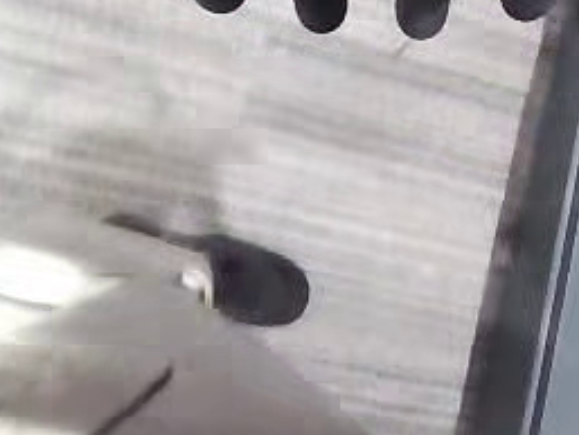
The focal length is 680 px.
what depth is pixel (x=149, y=345) at
=> That's 9 in.
Is it more than 31 in from the camera to pixel (x=435, y=167)? True or false?
=> false
How far away does pixel (x=467, y=95) sit from the point where this was shot?
=> About 23 in from the camera.
Pixel (x=59, y=388) and pixel (x=487, y=93): how much farther off is the second one?
=> 17 in behind.
Tell me how far into the scene pixel (x=50, y=84) sits, measured from the camera.
=> Somewhere near 22 in.
Please estimate how far pixel (x=125, y=3) lies from pixel (x=50, y=84).
=> About 3 in, straight-line.
